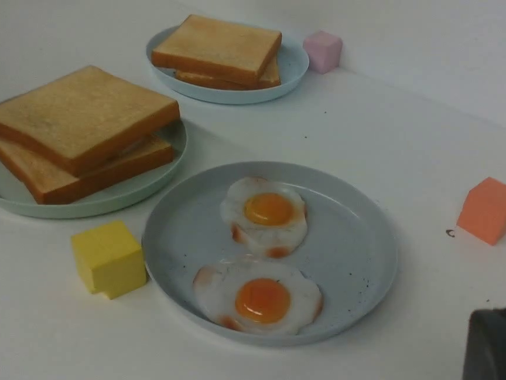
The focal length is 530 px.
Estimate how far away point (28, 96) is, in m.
0.462
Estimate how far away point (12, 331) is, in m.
0.330
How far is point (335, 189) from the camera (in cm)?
45.2
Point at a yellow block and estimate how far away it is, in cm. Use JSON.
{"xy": [108, 254], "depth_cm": 33.9}
